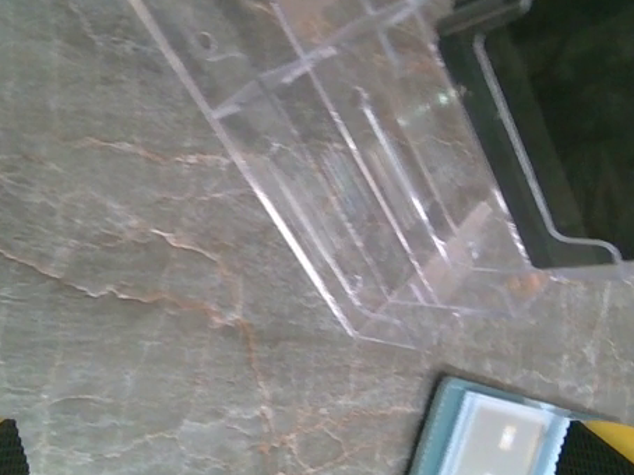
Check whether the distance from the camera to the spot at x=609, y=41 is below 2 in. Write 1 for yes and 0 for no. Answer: 0
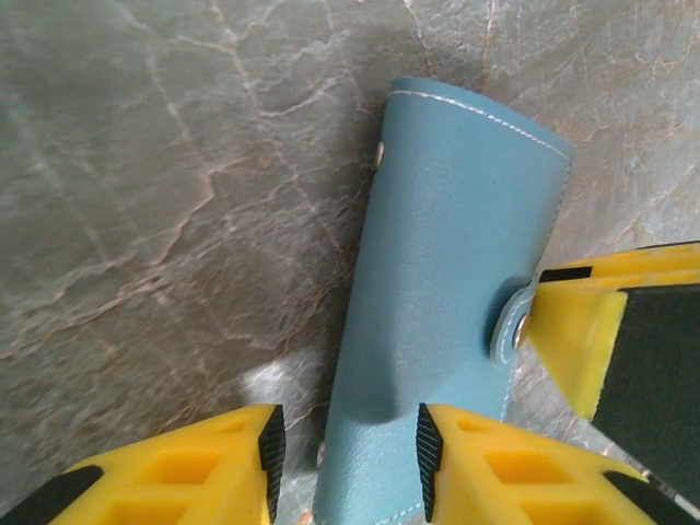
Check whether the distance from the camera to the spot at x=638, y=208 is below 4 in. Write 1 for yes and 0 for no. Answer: 0
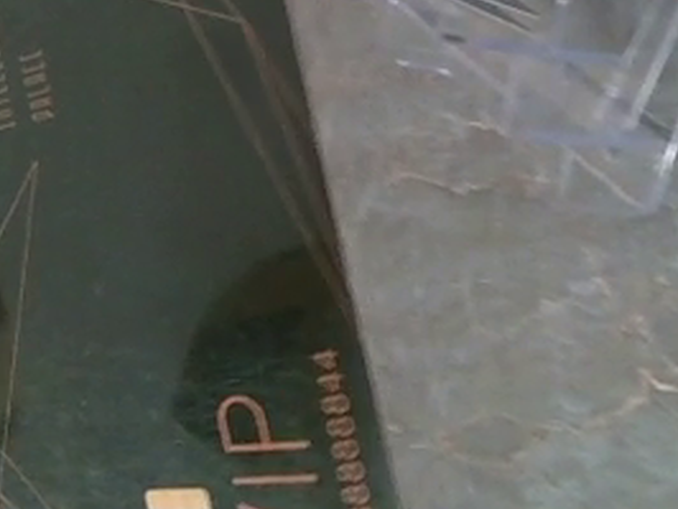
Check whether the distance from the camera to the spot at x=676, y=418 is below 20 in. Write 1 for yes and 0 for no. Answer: 1
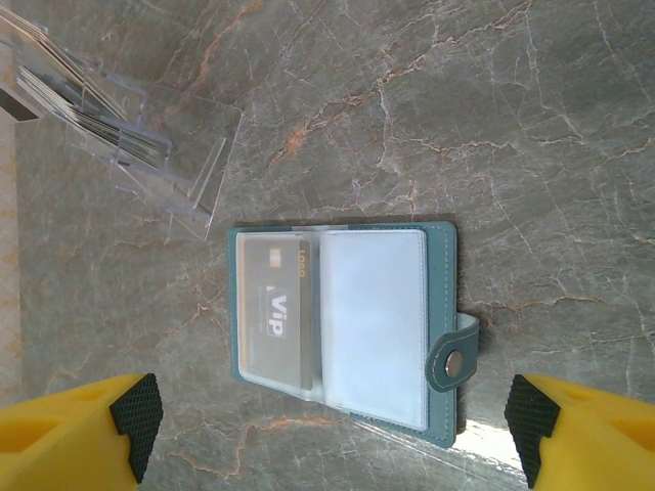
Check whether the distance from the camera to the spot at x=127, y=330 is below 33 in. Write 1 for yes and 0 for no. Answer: 1
